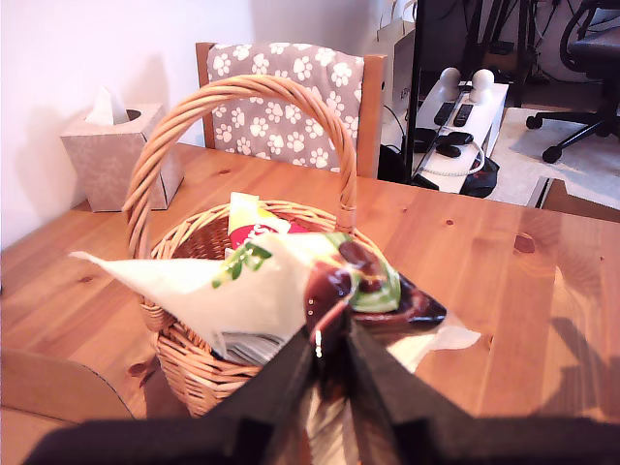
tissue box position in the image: (112, 149)
